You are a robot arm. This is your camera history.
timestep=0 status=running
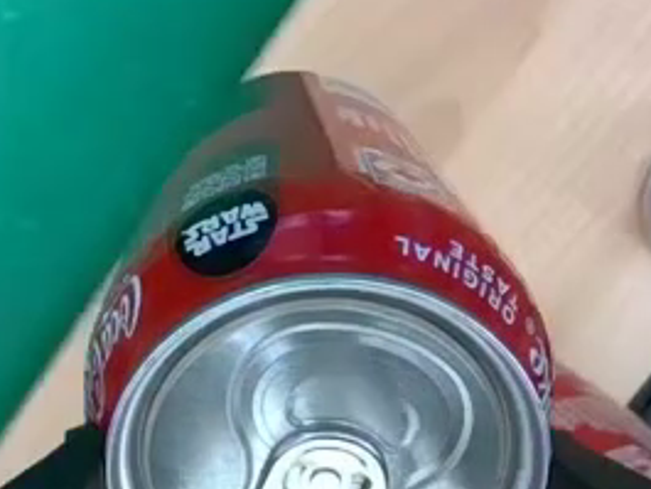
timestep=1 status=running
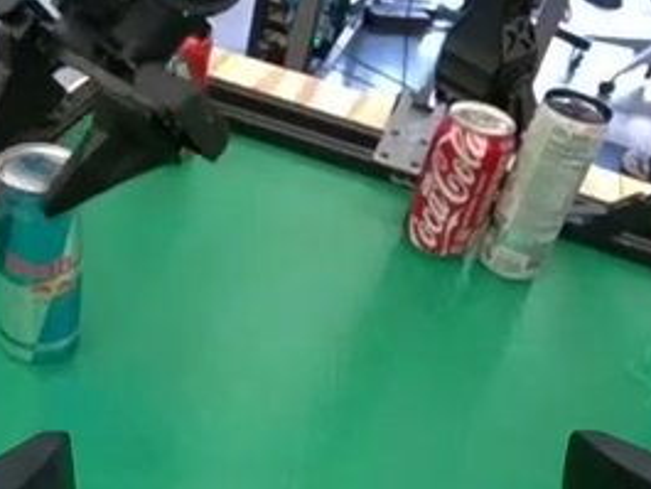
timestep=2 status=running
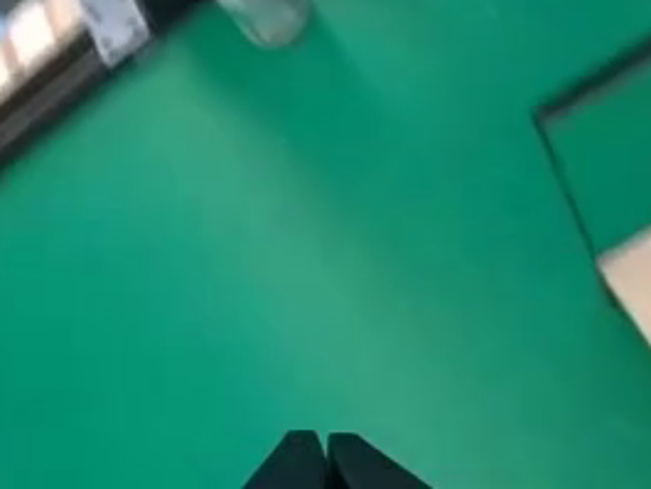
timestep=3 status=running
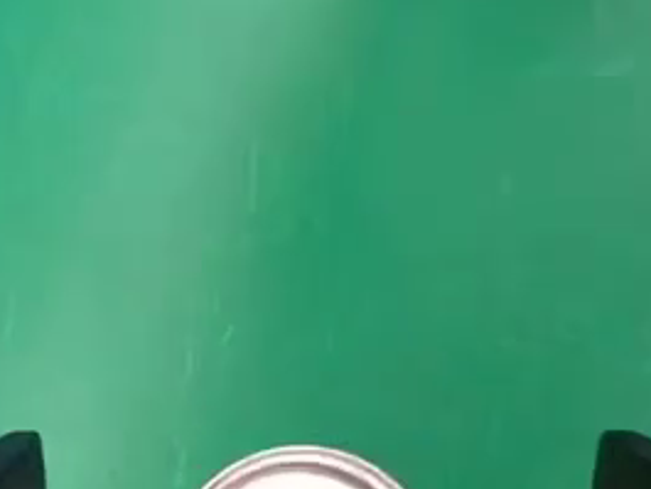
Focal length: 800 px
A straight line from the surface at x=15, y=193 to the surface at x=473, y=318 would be 17.6 centimeters long.
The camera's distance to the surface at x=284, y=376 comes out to 28.1 centimeters.
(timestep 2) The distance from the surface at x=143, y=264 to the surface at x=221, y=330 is 10.3 centimeters.
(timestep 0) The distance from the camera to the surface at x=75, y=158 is 28.0 centimeters.
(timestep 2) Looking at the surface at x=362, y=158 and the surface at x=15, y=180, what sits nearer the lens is the surface at x=362, y=158.
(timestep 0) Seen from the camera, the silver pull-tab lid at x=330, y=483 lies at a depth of 8.8 centimeters.
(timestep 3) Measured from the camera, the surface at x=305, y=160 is 31.4 centimeters away.
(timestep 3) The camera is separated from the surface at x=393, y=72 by 33.6 centimeters.
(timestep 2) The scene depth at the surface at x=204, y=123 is 65.8 centimeters.
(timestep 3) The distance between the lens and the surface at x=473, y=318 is 30.3 centimeters.
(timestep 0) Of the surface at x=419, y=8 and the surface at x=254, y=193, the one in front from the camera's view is the surface at x=254, y=193.
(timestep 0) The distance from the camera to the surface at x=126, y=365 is 8.5 centimeters.
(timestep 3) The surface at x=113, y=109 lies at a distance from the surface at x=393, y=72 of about 11.4 centimeters.
